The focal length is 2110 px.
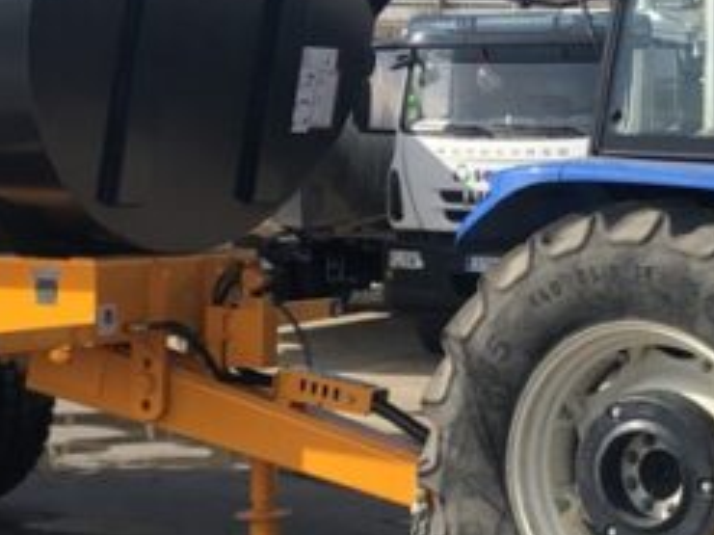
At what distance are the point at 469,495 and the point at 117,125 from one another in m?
2.11

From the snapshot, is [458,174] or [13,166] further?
[458,174]

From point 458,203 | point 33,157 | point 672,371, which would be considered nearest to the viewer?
point 672,371

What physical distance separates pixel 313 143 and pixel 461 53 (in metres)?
5.33

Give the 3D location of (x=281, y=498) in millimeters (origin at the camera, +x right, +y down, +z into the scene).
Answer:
(-337, 1035, 9490)

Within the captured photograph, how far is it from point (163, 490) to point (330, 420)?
106 inches

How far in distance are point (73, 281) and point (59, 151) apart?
1.55 feet

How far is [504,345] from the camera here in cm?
578

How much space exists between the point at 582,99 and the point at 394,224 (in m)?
1.44

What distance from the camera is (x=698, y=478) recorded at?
5506 millimetres

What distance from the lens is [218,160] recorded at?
7.69 meters

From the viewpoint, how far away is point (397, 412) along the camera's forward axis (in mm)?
7390

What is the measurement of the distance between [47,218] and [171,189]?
470 millimetres

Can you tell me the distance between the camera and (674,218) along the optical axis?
5.56m

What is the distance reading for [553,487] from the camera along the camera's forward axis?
583 centimetres

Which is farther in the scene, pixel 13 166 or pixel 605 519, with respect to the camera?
pixel 13 166

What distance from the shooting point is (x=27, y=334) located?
725 cm

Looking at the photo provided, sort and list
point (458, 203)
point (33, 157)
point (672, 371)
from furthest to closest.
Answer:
1. point (458, 203)
2. point (33, 157)
3. point (672, 371)

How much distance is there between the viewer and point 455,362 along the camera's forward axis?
5849 mm

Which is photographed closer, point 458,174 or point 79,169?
point 79,169

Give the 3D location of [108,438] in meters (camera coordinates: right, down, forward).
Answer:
(-1.34, 0.92, 11.41)

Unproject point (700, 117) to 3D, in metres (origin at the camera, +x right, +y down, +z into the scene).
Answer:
(0.94, -0.41, 5.76)

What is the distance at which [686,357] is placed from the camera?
5.67m
